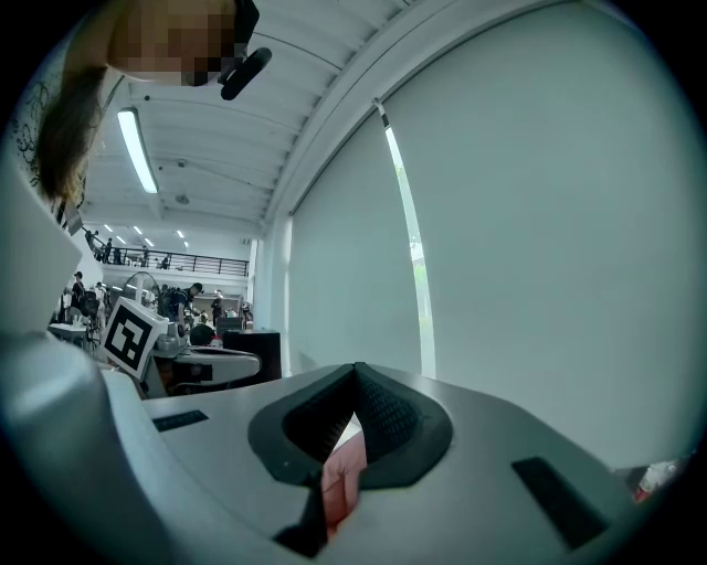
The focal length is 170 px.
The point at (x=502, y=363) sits 37 centimetres from the camera.
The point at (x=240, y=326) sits 219 centimetres from the camera.
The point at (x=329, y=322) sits 112 centimetres from the camera.
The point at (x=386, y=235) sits 77 centimetres from the camera.
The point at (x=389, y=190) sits 77 centimetres from the camera.
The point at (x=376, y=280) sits 81 centimetres from the camera.
